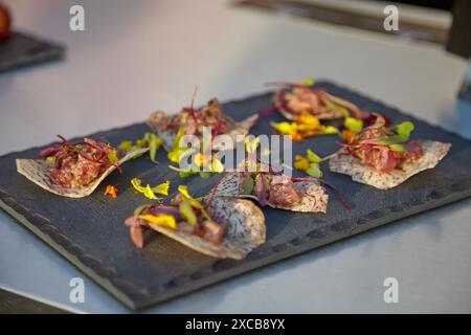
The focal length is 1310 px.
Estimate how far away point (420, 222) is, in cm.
72.8
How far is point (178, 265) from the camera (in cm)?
65.8
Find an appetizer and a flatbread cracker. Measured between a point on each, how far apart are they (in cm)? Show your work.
Appetizer: pixel (203, 224), depth ≈ 67.2 cm
Flatbread cracker: pixel (46, 183), depth ≈ 73.0 cm
Gap across the image ≈ 9.1 cm
Depth gap = 73.0 - 67.2 = 5.8 cm
Distance = √(gap across the image² + depth gap²) = √(9.1² + 5.8²) = 10.8 cm
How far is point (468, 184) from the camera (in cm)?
76.0
